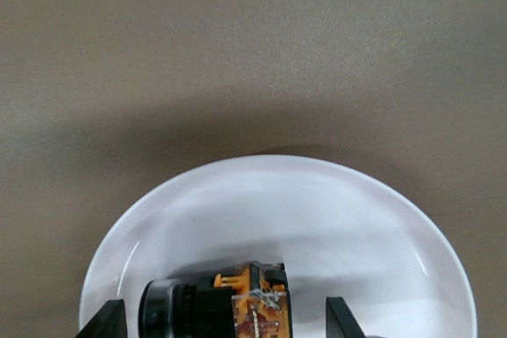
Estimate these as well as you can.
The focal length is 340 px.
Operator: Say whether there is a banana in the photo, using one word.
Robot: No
Operator: Please find the distance between the orange switch at pixel (220, 315) and the gripper's fingertips. Tell me briefly.
Robot: Looks like 1.7 cm.
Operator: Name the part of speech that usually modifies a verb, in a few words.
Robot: An adverb
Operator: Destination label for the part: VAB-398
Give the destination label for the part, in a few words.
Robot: VAB-398
Operator: In the robot's wrist image, does the tool tip move up or down to aim at the plate at pixel (334, 223)? Answer in a sentence.
Robot: I'd say up.
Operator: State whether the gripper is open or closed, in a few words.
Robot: The gripper is open.
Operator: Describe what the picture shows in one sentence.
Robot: A black and orange component with a clear casing lies on a white plate on a brownish surface, with two dark gripper fingers at the bottom edge.
Operator: Relative to where the hand is now, is the plate at pixel (334, 223) left or right? Answer in a sentence.
Robot: I'd say right.
